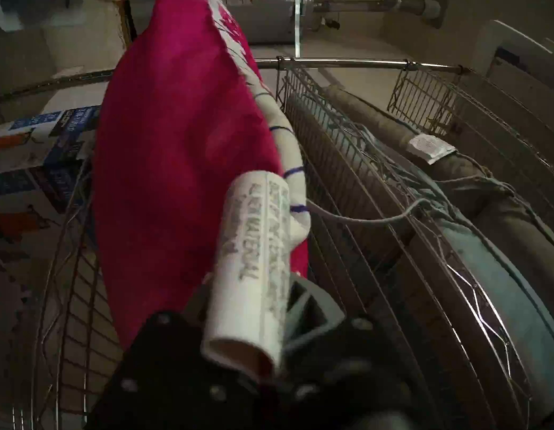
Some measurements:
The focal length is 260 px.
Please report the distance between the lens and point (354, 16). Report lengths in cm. 239.6
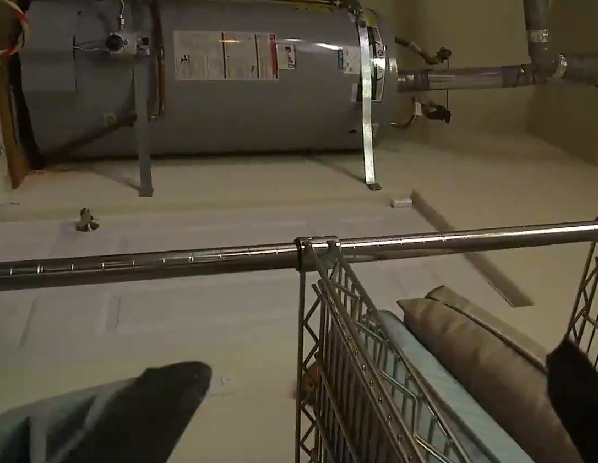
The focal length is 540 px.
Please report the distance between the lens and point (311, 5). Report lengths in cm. 217.8
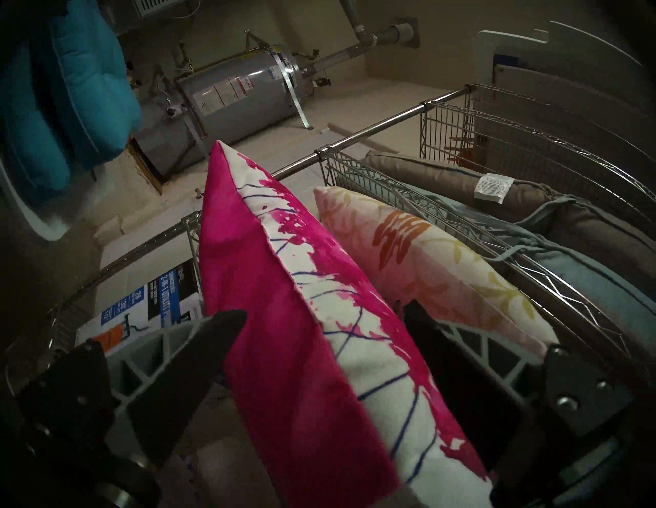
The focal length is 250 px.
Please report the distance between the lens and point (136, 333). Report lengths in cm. 39.8
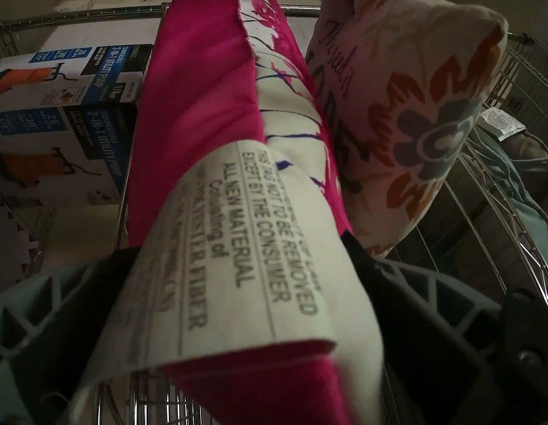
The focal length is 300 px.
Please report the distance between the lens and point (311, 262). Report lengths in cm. 7.4
